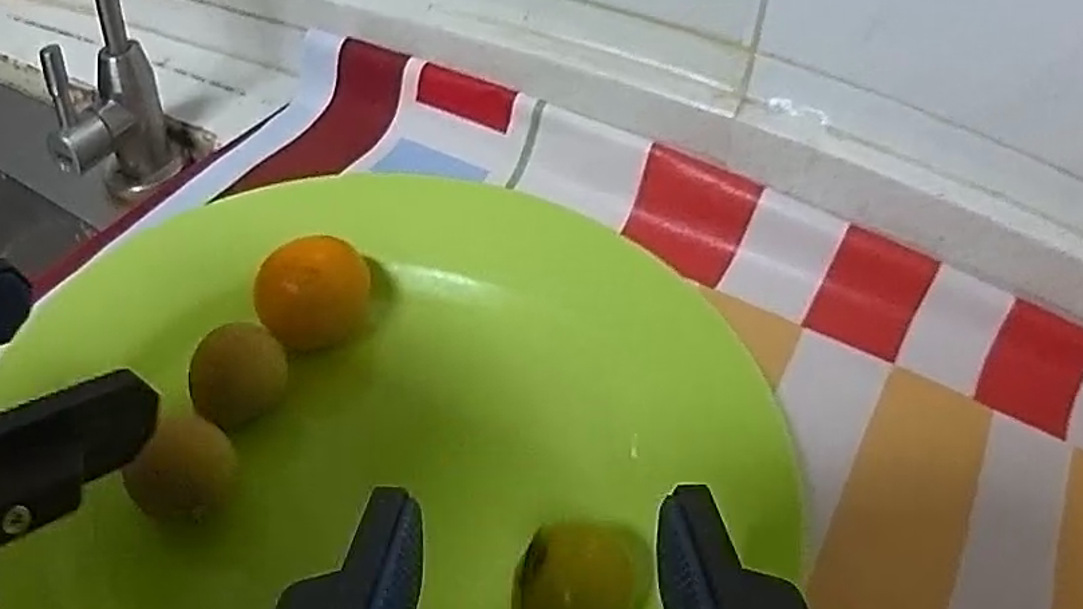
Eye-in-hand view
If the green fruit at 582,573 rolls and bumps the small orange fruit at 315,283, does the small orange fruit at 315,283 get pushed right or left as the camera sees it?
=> left
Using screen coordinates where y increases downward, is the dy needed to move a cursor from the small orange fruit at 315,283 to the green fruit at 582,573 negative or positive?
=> positive
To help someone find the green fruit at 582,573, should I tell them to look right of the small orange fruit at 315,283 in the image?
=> yes
